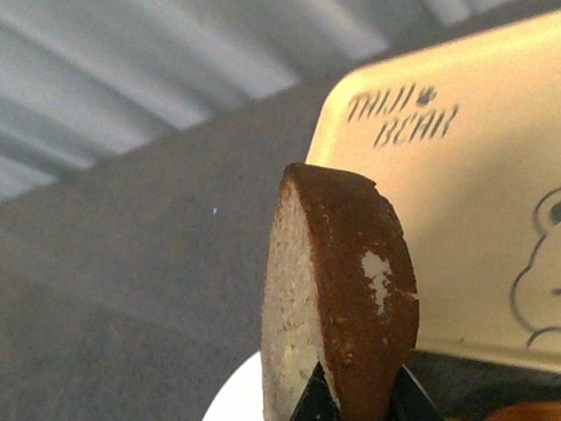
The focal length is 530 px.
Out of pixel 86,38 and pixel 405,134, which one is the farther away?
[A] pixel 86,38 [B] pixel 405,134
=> [A] pixel 86,38
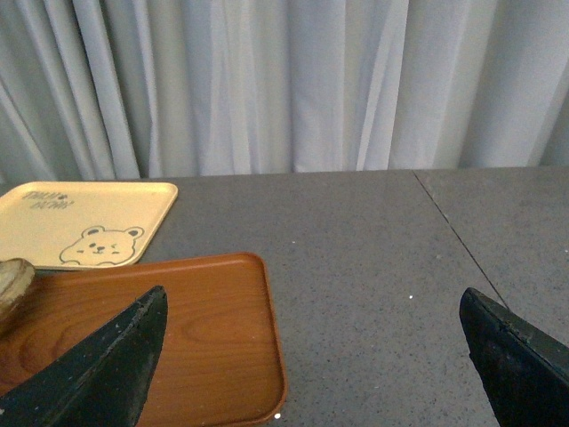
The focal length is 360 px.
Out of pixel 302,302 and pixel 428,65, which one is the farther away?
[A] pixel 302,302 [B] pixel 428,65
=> [B] pixel 428,65
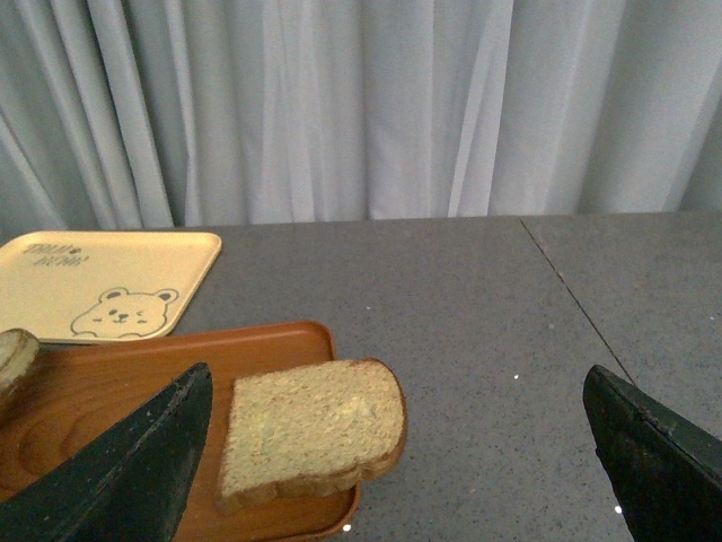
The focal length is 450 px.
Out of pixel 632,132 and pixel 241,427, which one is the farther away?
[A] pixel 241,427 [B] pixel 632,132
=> [B] pixel 632,132
